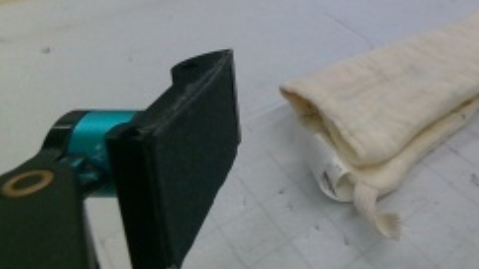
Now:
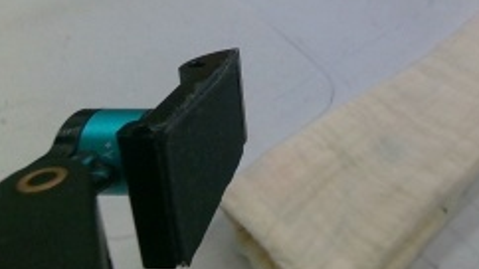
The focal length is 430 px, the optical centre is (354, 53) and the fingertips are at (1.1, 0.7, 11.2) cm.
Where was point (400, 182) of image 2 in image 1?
[425, 88]
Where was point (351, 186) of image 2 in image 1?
[386, 93]
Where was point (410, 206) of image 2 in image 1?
[433, 100]
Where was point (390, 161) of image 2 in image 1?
[417, 77]
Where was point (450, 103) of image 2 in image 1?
[466, 46]
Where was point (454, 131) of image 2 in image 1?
[468, 60]
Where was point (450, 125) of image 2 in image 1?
[465, 57]
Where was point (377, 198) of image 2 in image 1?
[406, 99]
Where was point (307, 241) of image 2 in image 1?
[353, 116]
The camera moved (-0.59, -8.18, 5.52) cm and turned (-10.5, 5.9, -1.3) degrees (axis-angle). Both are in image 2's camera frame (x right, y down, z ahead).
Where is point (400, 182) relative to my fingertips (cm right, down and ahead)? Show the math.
In image 1: (425, 88)
Lens distortion: small
With the camera's turn undone = (425, 88) rotated by (10.5, -5.9, 1.3) degrees = (380, 10)
Shift in y = 10 − 182 = -172 px
Pixels from centre = 10 − 53 = -43 px
Depth = (focal length × move down − pixels from centre × move ahead) / shift = (430 × (-8.18) − (-43) × 5.52) / (-172) = (-3517.4 − (-237.36)) / (-172) = -3280.04 / (-172) = 19.1 cm
Right of the camera = (x − centre x) × depth / focal length = (400 − 354) × 19.1 / 430 = 2.0 cm
Down from the camera = (y − centre y) × depth / focal length = (182 − 53) × 19.1 / 430 = 5.7 cm
From the fingertips = (right, down, depth) − fingertips = (2.0, 5.7, 19.1) − (1.1, 0.7, 11.2) = (0.9, 5.0, 7.9) cm
Between the fingers? no
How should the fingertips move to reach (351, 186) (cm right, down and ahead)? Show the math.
In image 1: (386, 93)
Lens distortion: small
With the camera's turn undone = (386, 93) rotated by (10.5, -5.9, 1.3) degrees = (342, 14)
Shift in y = 14 − 186 = -172 px
Pixels from centre = 14 − 53 = -39 px
Depth = (focal length × move down − pixels from centre × move ahead) / shift = (430 × (-8.18) − (-39) × 5.52) / (-172) = (-3517.4 − (-215.28)) / (-172) = -3302.12 / (-172) = 19.2 cm
Right of the camera = (x − centre x) × depth / focal length = (351 − 354) × 19.2 / 430 = -0.1 cm
Down from the camera = (y − centre y) × depth / focal length = (186 − 53) × 19.2 / 430 = 5.9 cm
From the fingertips = (right, down, depth) − fingertips = (-0.1, 5.9, 19.2) − (1.1, 0.7, 11.2) = (-1.2, 5.2, 8.0) cm
Between the fingers? no
